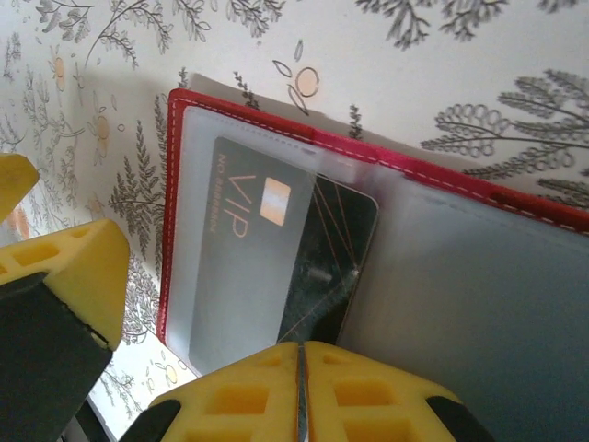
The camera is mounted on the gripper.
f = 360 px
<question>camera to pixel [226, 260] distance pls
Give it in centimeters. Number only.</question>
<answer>11.0</answer>
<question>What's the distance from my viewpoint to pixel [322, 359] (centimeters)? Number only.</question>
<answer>7.9</answer>
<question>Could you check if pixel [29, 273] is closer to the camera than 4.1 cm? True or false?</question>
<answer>false</answer>
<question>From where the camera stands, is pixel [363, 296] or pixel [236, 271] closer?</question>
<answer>pixel [363, 296]</answer>
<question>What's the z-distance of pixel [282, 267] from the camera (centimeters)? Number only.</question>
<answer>9.5</answer>
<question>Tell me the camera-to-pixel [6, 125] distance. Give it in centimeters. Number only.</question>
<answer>28.0</answer>
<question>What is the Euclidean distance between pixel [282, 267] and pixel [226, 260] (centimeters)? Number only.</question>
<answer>2.3</answer>
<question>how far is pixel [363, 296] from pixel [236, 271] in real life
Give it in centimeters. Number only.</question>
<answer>4.1</answer>
